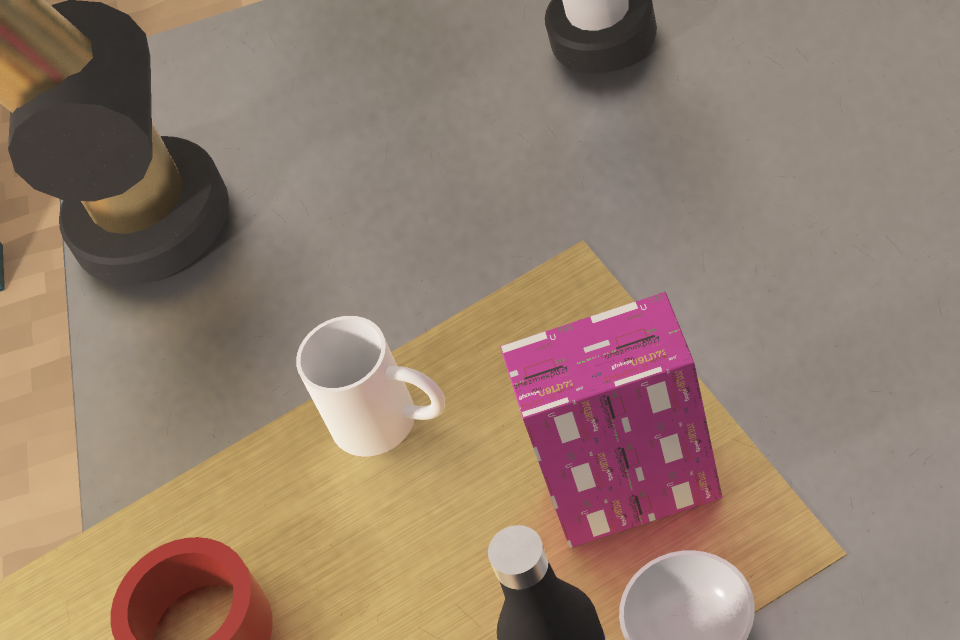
The box seen at (615,418) lies at roughly 108 cm from the camera.
In the comparison between the point at (777,57) and the point at (585,455), the closer to the camera is the point at (585,455).
The distance between the lens and the mug seen at (367,402) is 122 cm.
The point at (157,621) sits 122 cm from the camera.
Measured from the camera, the point at (291,580) is 122 cm away.
The Euclidean distance from the point at (696,591) to the mug seen at (367,402) measures 27 cm.
The distance from the camera to the point at (523,377) is 107 cm.
The point at (696,591) appears at a camera distance of 114 cm.
